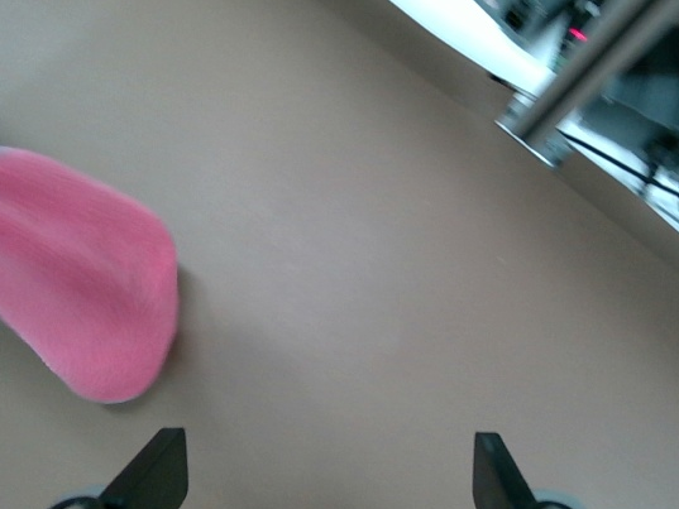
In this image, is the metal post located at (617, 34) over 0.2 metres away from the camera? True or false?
True.
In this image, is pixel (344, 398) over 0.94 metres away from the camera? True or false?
False.
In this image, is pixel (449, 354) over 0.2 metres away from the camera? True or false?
True.
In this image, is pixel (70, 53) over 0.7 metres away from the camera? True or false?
False.
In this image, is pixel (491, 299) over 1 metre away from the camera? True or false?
False.
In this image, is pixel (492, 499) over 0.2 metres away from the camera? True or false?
False.
